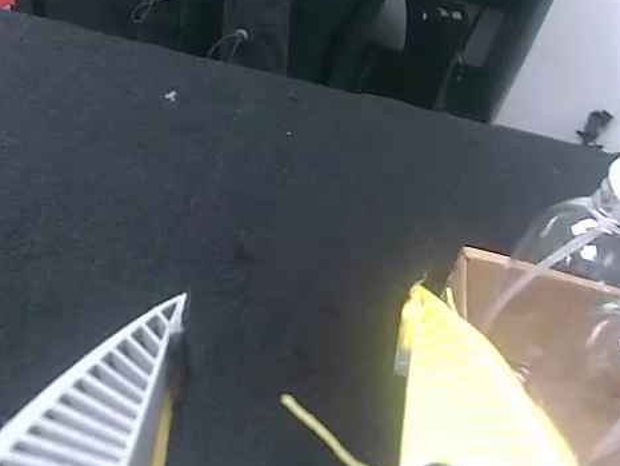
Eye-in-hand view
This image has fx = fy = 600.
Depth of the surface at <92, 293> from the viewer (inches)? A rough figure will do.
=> 10
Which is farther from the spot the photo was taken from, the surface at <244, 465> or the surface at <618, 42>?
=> surface at <618, 42>
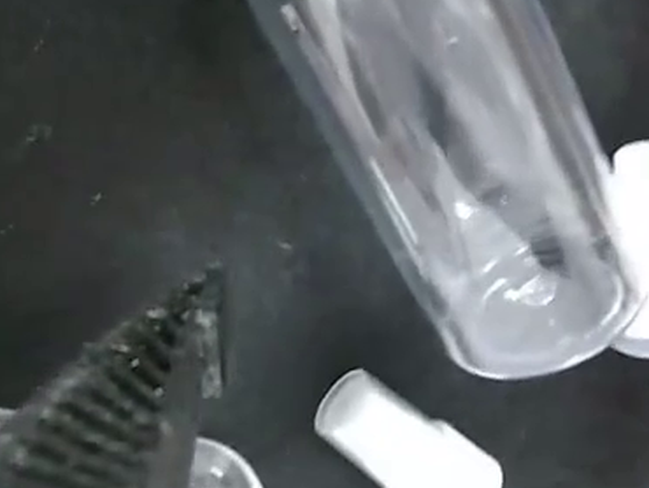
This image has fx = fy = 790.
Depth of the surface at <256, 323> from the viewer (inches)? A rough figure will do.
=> 7
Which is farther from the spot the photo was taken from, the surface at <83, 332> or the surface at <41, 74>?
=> surface at <83, 332>
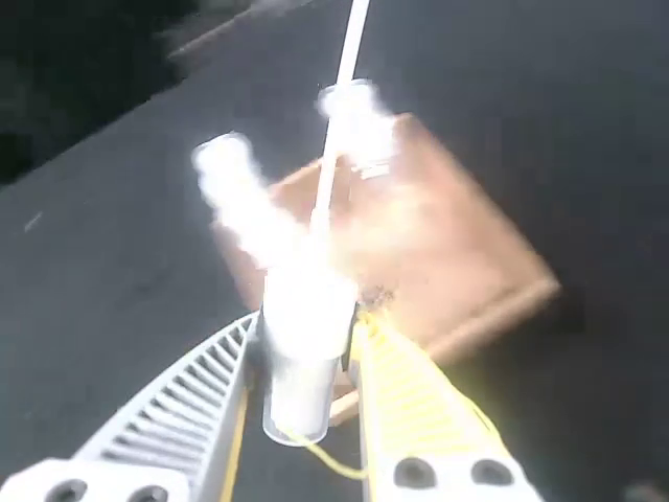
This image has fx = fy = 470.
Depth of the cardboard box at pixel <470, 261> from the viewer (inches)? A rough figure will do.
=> 13
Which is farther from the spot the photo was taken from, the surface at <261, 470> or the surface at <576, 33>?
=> surface at <576, 33>
